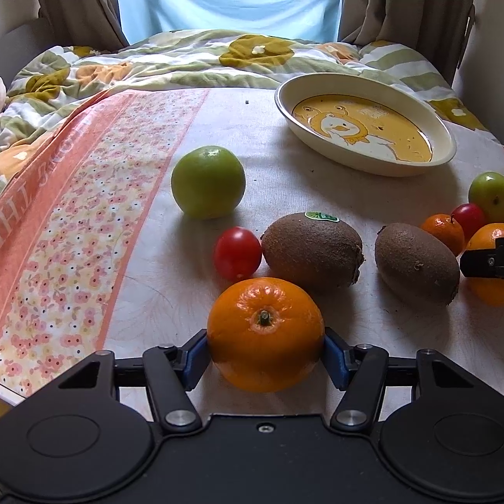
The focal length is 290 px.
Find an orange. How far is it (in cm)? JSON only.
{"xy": [265, 333], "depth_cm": 11.8}
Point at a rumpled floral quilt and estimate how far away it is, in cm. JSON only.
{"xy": [154, 66], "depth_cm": 76.8}
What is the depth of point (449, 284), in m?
0.154
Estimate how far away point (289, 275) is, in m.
0.166
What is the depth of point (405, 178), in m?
0.248
